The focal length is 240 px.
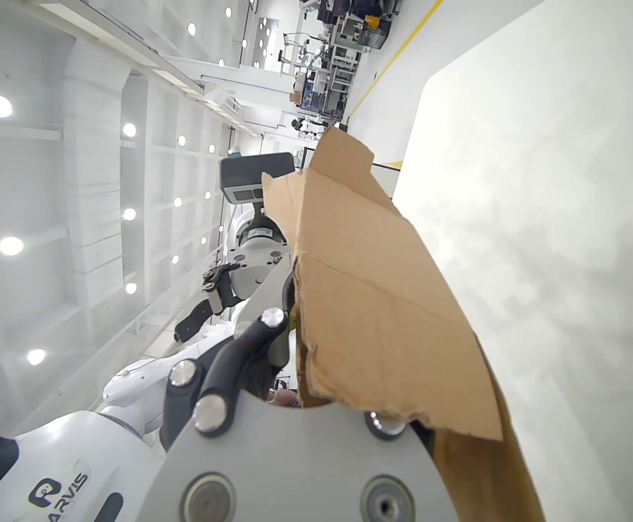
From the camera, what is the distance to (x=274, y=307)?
3.45 inches

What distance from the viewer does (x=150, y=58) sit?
3.718 meters

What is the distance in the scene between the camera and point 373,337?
68 millimetres

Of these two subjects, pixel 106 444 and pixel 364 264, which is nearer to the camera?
pixel 364 264

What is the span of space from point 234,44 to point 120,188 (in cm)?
469.2

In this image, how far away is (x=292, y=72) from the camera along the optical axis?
19.151ft

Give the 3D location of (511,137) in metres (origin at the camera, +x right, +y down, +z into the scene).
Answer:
(0.235, -0.134, 0.253)

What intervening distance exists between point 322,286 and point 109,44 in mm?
5461

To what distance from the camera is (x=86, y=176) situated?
3.825 meters

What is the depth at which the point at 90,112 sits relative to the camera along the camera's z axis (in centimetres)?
361.5

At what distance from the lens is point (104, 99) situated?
3777 millimetres

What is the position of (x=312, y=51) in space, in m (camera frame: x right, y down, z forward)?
(0.088, -4.848, 5.389)

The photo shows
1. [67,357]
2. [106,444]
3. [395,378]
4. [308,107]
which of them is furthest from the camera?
[308,107]

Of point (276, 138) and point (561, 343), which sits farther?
point (276, 138)

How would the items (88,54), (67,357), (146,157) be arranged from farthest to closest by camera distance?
(146,157), (67,357), (88,54)

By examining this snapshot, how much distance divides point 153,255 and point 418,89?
593.2 centimetres

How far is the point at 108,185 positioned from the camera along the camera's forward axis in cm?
424.1

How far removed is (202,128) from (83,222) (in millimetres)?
3917

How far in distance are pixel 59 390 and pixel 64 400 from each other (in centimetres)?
20.7

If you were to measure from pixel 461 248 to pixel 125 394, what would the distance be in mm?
647

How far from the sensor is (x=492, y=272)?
25.8 cm

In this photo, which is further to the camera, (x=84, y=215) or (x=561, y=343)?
(x=84, y=215)

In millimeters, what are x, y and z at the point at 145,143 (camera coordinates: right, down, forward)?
(-3321, -2241, 4646)
